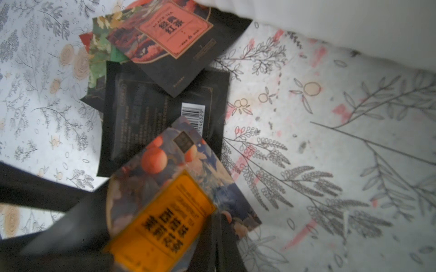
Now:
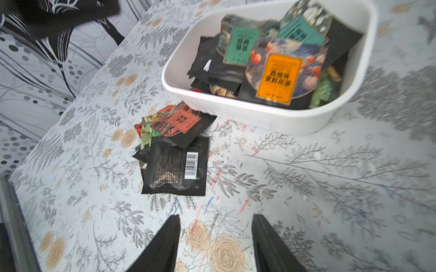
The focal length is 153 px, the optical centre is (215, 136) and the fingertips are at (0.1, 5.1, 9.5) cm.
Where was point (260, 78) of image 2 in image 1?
out of view
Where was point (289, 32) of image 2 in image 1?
out of view
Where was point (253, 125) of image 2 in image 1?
[347, 49]
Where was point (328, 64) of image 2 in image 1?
out of view
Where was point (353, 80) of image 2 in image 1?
out of view
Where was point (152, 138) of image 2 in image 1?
[108, 65]
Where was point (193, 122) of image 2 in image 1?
[196, 35]
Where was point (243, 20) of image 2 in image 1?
out of view
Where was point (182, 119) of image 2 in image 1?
[171, 25]
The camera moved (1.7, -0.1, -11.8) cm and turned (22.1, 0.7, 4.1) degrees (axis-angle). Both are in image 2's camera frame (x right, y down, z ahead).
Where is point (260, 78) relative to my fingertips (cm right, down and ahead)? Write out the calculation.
In image 1: out of view, so can't triangulate
Estimated depth: about 17.9 cm
Right of the camera: about 5.3 cm
Down from the camera: about -6.3 cm
Offset = (right, down, depth) - fingertips = (5.3, -6.3, 17.9) - (0.1, 5.1, 9.5) = (5.2, -11.4, 8.4) cm
Would closing now pinch that exact spot? no
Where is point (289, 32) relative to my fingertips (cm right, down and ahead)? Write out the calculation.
In image 1: out of view, so can't triangulate
Estimated depth: about 18.8 cm
Right of the camera: about 9.0 cm
Down from the camera: about -11.9 cm
Offset = (right, down, depth) - fingertips = (9.0, -11.9, 18.8) - (0.1, 5.1, 9.5) = (8.9, -17.0, 9.3) cm
Would closing now pinch that exact spot? no
